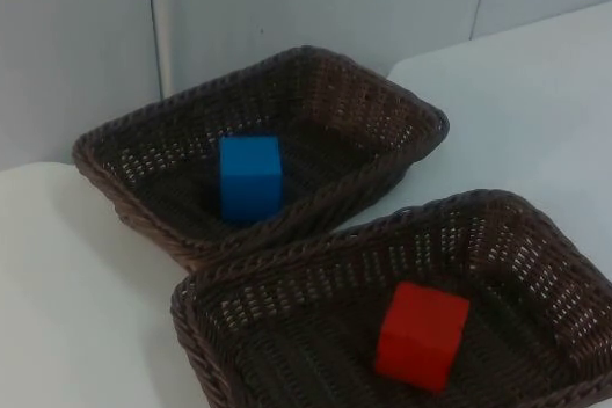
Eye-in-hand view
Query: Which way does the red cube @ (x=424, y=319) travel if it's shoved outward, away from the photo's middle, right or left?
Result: right
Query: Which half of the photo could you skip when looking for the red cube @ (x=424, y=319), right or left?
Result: left
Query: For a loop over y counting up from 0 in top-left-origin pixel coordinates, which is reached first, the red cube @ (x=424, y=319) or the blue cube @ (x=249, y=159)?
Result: the blue cube
